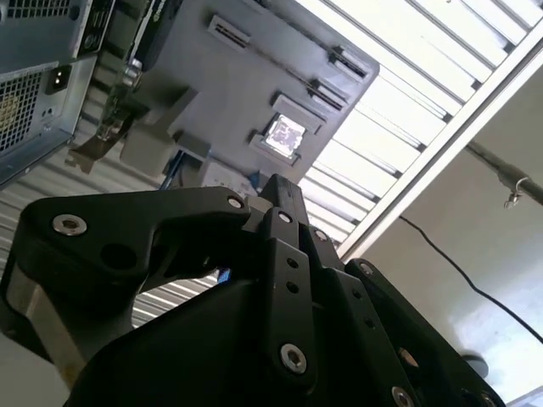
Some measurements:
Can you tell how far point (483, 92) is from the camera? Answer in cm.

I'd say 34.3 centimeters.

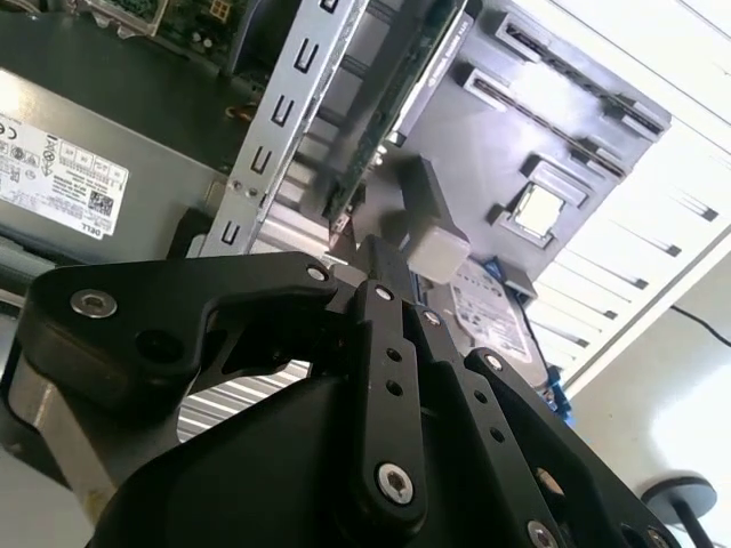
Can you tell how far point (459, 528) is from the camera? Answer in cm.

I'd say 6.7 centimeters.

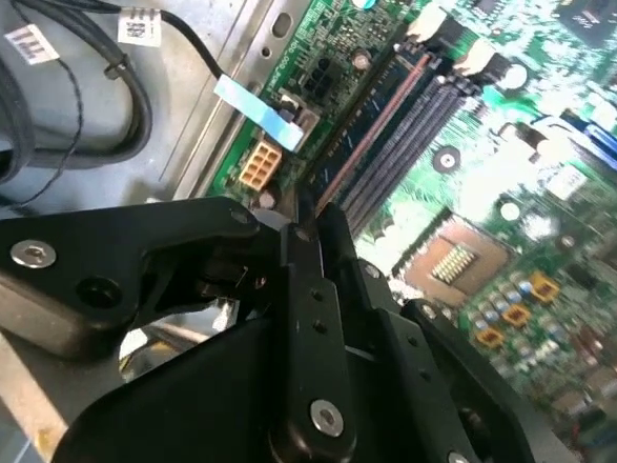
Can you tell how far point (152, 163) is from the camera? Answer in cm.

I'd say 19.0 centimeters.

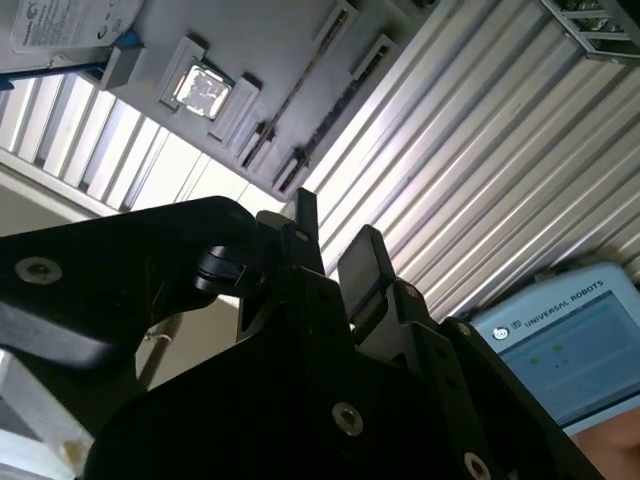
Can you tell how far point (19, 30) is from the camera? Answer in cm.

I'd say 18.6 centimeters.

